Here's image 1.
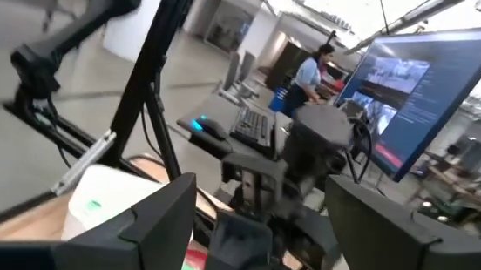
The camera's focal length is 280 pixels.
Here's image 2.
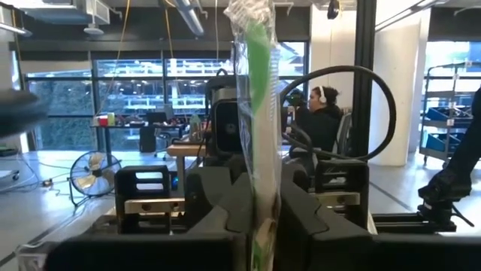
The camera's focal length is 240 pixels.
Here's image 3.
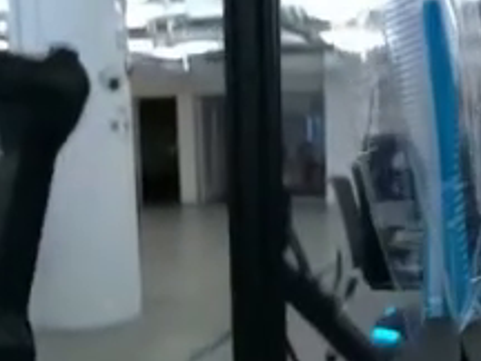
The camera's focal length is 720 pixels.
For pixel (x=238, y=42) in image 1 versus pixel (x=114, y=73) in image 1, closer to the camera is pixel (x=114, y=73) in image 1.
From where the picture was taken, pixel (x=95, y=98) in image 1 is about 2.7 m away.
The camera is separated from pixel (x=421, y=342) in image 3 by 0.1 m.
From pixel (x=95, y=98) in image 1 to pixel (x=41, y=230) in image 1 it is 2.6 m.
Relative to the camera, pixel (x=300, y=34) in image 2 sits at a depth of 4.4 m.
